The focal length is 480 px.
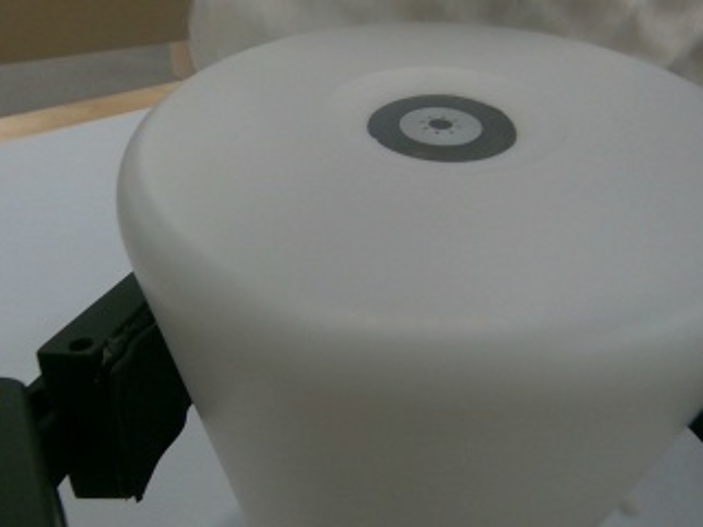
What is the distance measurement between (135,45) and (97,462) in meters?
1.74

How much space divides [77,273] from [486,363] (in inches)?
9.47

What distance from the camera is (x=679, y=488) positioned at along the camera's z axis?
17.5cm

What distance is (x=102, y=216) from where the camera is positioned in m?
0.27

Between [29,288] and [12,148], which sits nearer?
[29,288]

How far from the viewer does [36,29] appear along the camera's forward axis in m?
1.30

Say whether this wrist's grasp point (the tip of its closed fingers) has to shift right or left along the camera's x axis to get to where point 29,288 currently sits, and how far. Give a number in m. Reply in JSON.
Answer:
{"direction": "left", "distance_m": 0.162}

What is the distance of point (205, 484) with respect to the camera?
164 mm

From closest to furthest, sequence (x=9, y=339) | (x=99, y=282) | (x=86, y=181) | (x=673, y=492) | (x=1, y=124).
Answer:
(x=673, y=492), (x=9, y=339), (x=99, y=282), (x=86, y=181), (x=1, y=124)

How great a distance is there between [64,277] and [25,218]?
0.199ft

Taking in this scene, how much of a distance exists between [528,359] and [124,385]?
0.191 ft

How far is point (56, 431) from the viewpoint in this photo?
0.230 feet

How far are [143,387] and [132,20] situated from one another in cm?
171.7

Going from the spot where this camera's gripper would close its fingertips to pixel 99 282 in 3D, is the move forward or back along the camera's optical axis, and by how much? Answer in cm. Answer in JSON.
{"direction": "forward", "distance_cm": 11.8}

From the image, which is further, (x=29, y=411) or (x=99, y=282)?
(x=99, y=282)

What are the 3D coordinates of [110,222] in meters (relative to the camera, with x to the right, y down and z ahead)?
(-0.133, -0.023, 0.268)

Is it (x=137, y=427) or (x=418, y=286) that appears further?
(x=137, y=427)

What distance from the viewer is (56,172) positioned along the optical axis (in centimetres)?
30.3

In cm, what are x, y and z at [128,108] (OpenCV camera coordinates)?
(-18.9, -13.2, 41.0)

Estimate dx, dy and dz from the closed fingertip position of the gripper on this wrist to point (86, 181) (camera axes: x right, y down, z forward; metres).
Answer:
(-0.176, -0.058, 0.184)

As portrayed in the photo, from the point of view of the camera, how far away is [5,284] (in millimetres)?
226

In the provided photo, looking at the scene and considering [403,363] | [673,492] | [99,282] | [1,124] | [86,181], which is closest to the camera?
[403,363]

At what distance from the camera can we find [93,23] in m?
1.40

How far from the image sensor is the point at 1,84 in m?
1.80

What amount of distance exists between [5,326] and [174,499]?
114 millimetres

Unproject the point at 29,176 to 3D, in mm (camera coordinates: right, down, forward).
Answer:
(-196, -53, 296)

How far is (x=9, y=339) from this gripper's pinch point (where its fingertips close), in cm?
18.1
